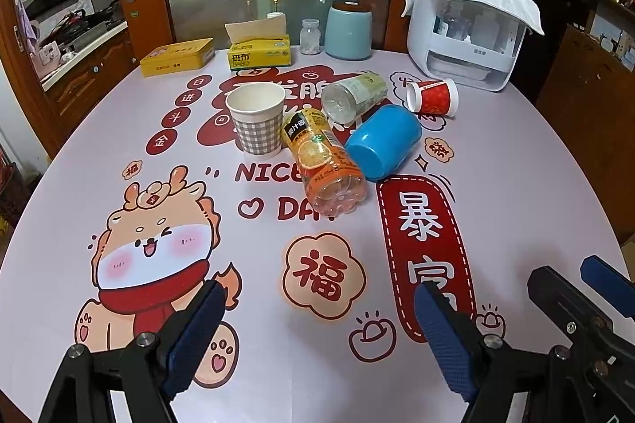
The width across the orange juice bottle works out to 5.2 cm.
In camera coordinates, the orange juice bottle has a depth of 25.6 cm.
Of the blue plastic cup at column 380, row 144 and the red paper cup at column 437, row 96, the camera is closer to the blue plastic cup.
